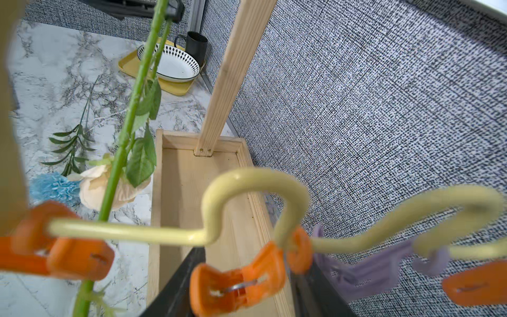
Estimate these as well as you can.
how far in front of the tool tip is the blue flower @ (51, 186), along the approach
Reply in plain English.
In the pointing direction, the distance still to close between the jaws and the blue flower @ (51, 186) is 0.163 m.

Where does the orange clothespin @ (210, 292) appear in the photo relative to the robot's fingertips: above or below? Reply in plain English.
In the photo, the orange clothespin @ (210, 292) is below the robot's fingertips.

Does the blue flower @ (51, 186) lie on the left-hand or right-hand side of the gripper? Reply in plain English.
Horizontally, the blue flower @ (51, 186) is offset from the gripper to the left.

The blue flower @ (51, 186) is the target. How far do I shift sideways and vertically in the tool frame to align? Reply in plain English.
The in-plane displacement from the gripper axis to the blue flower @ (51, 186) amounts to 0.311 m to the left and 0.080 m down.

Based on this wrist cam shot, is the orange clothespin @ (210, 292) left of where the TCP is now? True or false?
True.

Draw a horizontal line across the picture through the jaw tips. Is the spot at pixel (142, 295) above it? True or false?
False.

